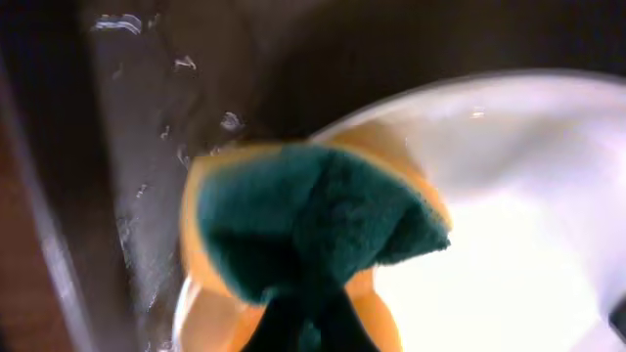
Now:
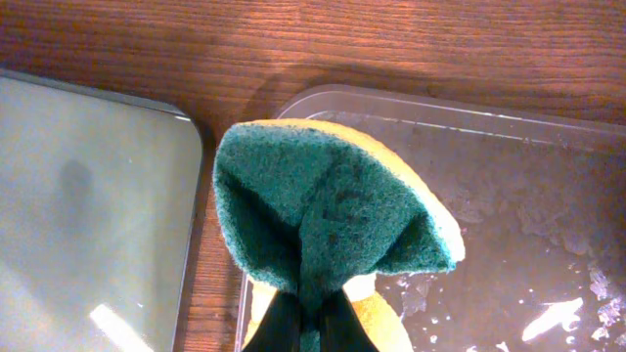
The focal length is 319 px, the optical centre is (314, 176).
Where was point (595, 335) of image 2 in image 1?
out of view
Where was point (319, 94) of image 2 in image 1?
out of view
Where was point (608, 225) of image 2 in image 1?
out of view
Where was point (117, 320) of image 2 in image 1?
out of view
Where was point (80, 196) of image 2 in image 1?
out of view
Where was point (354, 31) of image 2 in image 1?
out of view
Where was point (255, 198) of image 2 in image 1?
moved
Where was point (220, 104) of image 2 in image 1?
out of view
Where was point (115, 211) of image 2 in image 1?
out of view
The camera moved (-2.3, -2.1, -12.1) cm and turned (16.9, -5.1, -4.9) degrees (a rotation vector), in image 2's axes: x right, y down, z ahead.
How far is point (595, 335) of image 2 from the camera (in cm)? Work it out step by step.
Match in image 1: out of view, so can't triangulate
Depth ~ 22.3 cm
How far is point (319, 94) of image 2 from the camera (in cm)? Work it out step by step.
Match in image 1: out of view, so can't triangulate
Depth ~ 19.4 cm
